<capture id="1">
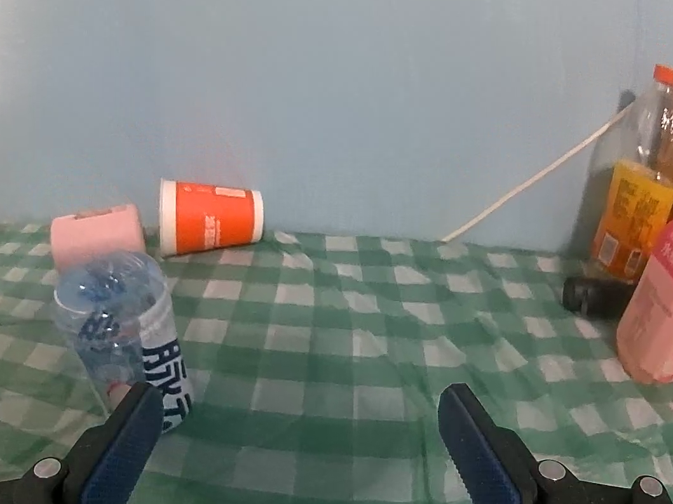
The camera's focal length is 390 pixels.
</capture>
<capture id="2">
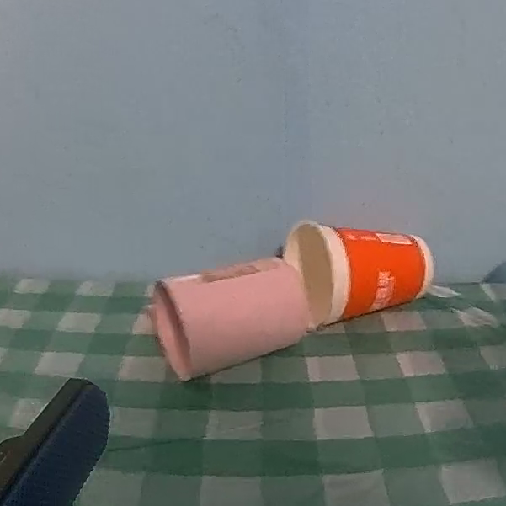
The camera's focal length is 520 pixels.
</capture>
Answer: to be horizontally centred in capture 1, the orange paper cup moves right.
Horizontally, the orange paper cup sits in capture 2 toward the right.
